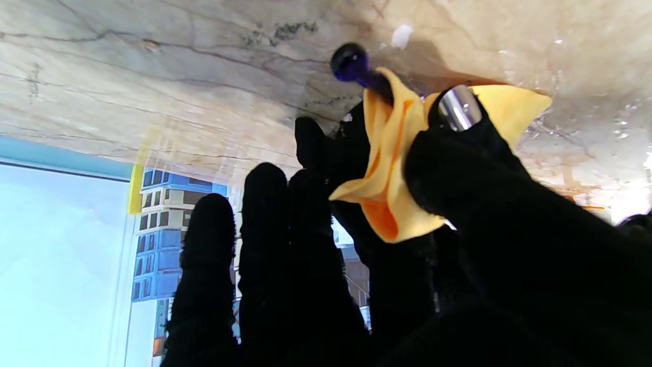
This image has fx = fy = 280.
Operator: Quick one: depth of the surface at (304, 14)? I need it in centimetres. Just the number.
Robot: 10.2
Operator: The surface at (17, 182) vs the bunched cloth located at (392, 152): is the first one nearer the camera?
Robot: No.
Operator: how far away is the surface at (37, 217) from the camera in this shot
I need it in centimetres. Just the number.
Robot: 29.8
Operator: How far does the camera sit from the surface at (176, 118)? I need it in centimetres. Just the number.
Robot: 20.4
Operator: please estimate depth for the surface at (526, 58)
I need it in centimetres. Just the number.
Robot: 11.4
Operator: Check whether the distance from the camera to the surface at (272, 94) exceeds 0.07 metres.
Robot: Yes.
